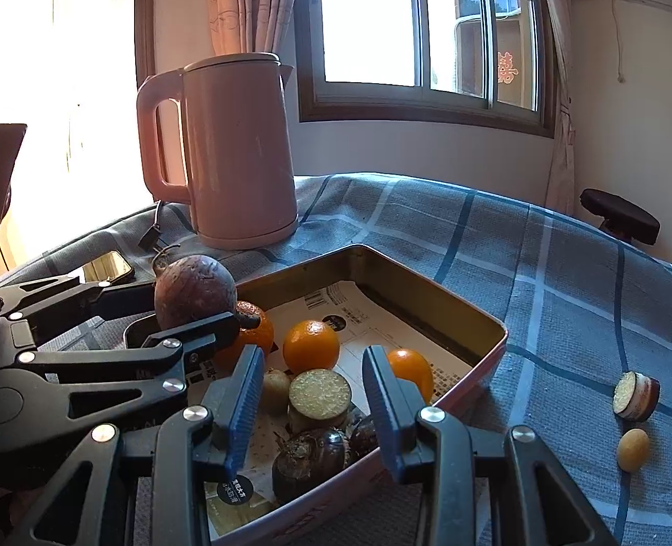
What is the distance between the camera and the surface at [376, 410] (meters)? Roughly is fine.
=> about 0.09 meters
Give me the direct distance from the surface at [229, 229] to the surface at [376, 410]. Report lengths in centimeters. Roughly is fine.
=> about 31 centimeters
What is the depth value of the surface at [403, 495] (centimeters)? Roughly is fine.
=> about 13 centimeters
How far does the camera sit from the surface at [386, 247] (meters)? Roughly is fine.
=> about 0.35 meters
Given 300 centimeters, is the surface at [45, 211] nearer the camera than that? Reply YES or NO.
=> YES
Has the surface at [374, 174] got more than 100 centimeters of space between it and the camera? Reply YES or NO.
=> NO
